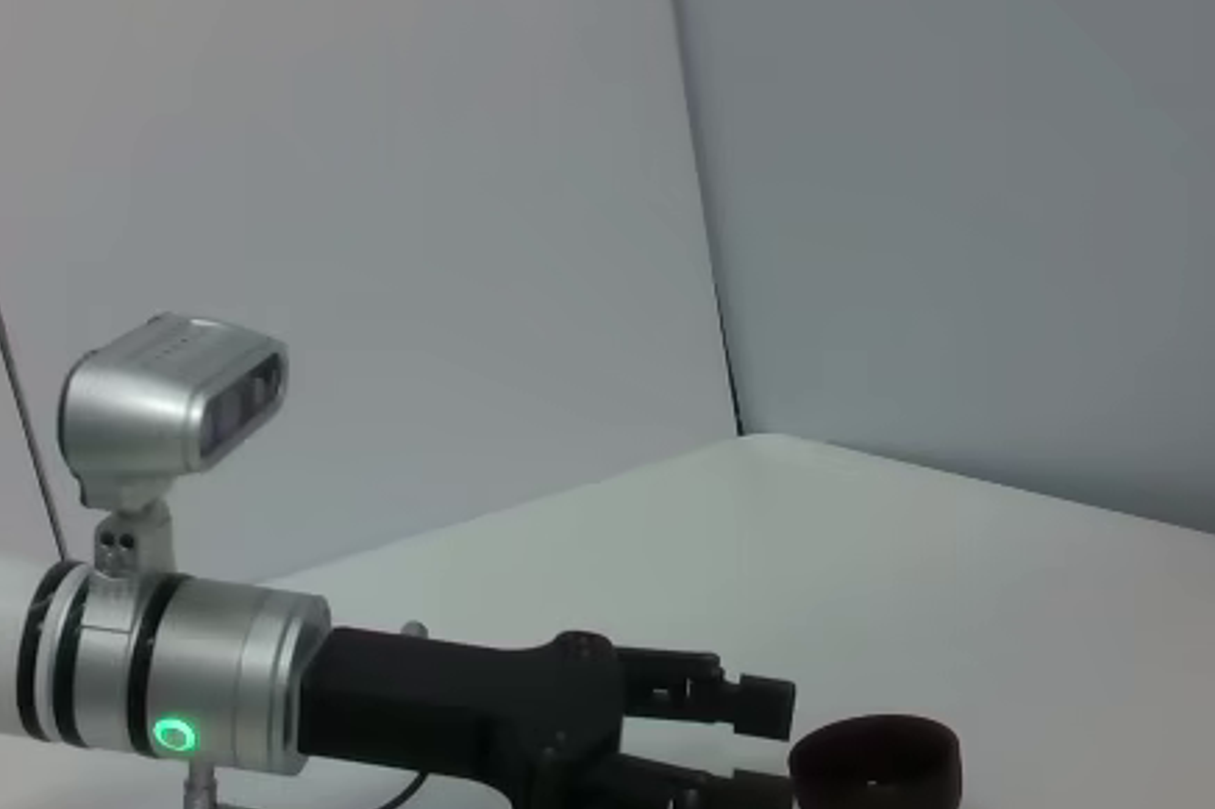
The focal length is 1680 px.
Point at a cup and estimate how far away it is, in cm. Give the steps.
Location: (874, 779)
Endpoints: (793, 788), (960, 788)
Size in the image = 960 - 793 = 167 px
Real size: about 4.8 cm
Distance = focal length * real size / size in the image = 1680 * 4.8 / 167 = 48.3 cm
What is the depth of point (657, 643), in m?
0.72
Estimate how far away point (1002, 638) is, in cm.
65.6
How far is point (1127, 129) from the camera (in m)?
0.71
